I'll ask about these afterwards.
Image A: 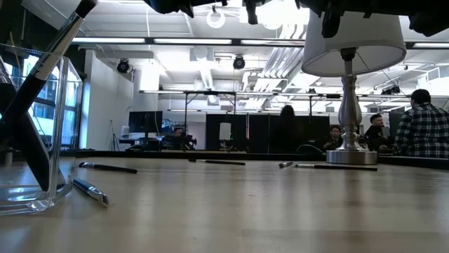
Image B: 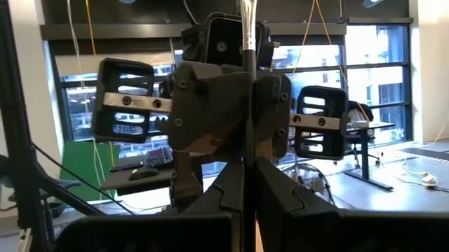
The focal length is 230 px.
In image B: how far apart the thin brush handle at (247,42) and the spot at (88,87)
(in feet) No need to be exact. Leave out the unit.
12
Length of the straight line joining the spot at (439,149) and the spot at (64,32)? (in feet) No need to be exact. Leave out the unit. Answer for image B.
20
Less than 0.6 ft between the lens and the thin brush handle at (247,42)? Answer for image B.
yes
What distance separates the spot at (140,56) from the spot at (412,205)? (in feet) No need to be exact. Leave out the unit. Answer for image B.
12
